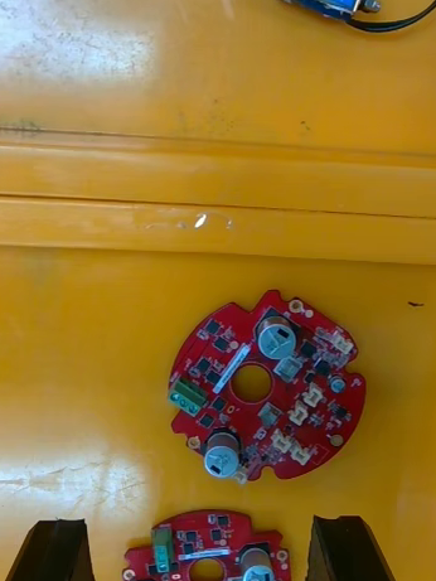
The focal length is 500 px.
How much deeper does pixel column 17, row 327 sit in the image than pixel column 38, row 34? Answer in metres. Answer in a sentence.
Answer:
In this image, pixel column 17, row 327 is behind pixel column 38, row 34 by roughly 0.032 m.
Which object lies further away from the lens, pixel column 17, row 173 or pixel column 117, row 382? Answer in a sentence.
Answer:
Seen from the camera, of pixel column 17, row 173 and pixel column 117, row 382 the further one is pixel column 117, row 382.
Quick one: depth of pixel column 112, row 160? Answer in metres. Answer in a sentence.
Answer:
The distance from the camera to pixel column 112, row 160 is 0.149 m.
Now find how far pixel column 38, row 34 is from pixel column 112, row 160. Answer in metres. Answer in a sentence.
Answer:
Measured in 3D, the distance from pixel column 112, row 160 to pixel column 38, row 34 is 0.087 m.
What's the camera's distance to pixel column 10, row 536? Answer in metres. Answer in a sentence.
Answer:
Pixel column 10, row 536 appears at a camera distance of 0.259 m.
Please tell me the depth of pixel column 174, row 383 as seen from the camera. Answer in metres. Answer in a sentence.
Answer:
The distance between the lens and pixel column 174, row 383 is 0.236 m.
